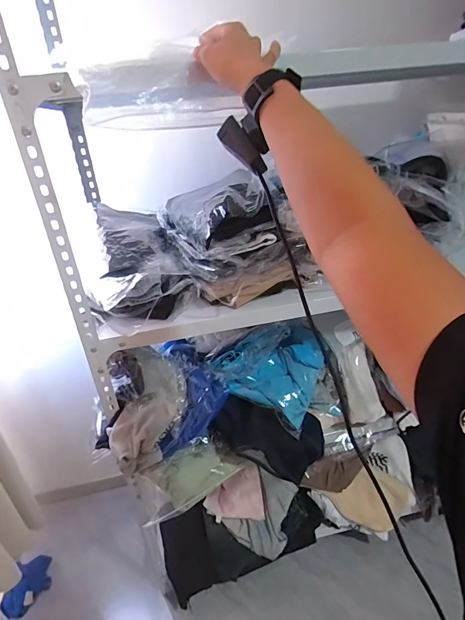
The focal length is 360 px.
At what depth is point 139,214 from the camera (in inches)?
35.25

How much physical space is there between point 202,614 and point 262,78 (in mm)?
1402

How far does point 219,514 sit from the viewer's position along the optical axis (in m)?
1.126

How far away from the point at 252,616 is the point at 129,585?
1.419 ft

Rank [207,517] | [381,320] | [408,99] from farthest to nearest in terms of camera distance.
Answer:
[207,517], [408,99], [381,320]

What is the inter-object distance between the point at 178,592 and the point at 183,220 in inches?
42.97

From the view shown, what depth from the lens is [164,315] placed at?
0.696 metres

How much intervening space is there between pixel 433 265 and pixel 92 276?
2.185ft

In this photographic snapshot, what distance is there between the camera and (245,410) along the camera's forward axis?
2.768 ft

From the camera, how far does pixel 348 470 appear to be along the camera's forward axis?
1.127 m

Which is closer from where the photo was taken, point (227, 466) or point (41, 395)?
point (227, 466)

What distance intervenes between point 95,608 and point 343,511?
884mm

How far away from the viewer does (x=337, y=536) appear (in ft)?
3.999

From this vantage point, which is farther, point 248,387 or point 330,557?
point 330,557

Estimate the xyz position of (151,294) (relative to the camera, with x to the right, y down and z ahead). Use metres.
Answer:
(-0.168, -0.031, 0.739)

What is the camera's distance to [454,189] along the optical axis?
82.8cm

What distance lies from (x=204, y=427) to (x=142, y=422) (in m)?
0.137

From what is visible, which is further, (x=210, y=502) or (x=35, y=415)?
(x=35, y=415)

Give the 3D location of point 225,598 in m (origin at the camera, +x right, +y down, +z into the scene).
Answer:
(-0.024, 0.917, 1.132)

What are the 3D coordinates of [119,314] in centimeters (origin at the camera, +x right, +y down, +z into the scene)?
(-22.4, 0.9, 70.3)

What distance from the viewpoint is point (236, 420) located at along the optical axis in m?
0.843

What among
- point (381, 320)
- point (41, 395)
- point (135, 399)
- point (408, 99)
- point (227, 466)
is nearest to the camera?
point (381, 320)

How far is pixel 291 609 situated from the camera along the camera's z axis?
1098 mm
